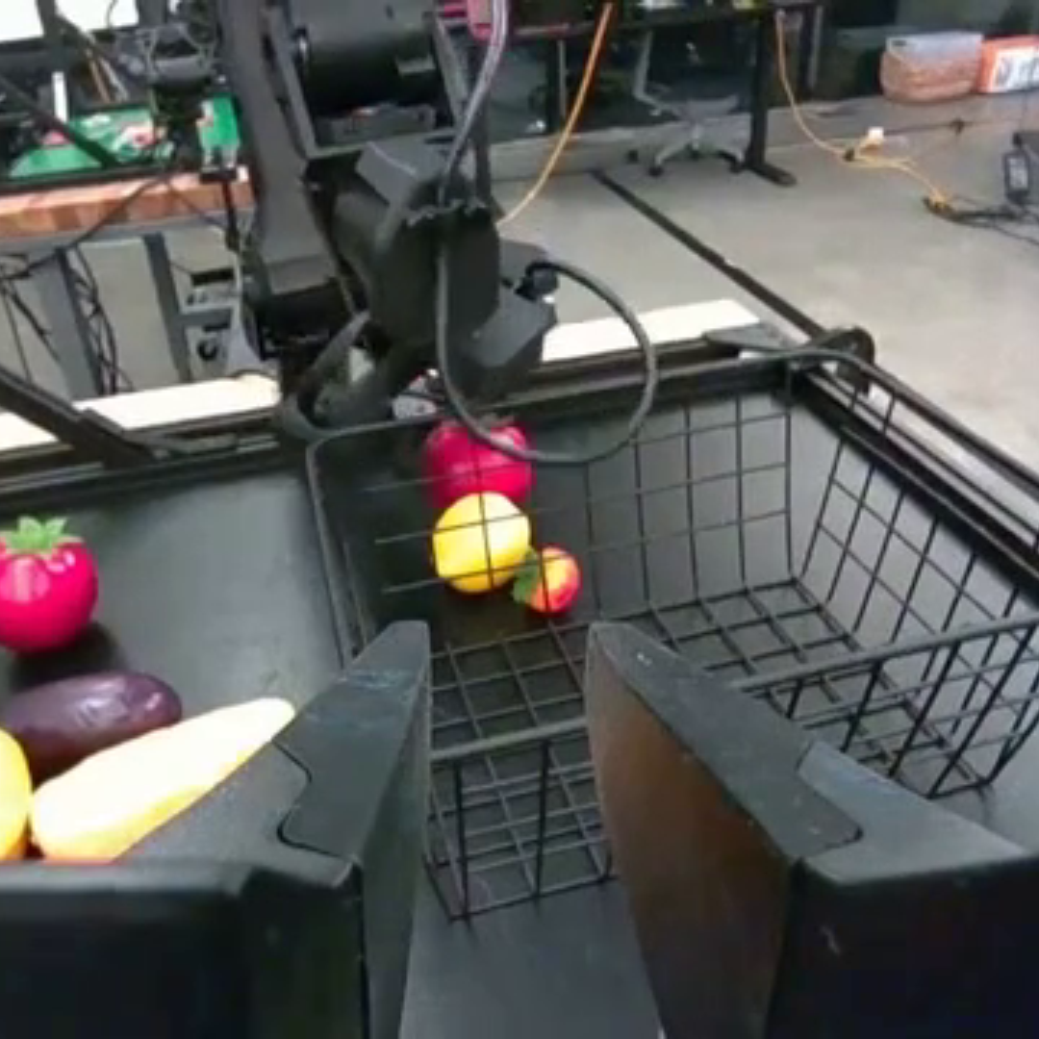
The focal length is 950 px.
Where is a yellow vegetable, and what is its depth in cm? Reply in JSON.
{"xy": [139, 780], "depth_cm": 39.5}
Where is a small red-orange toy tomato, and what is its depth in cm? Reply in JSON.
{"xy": [549, 567], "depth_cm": 50.7}
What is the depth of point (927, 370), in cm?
252.3
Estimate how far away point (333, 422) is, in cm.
49.3
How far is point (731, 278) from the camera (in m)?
3.128
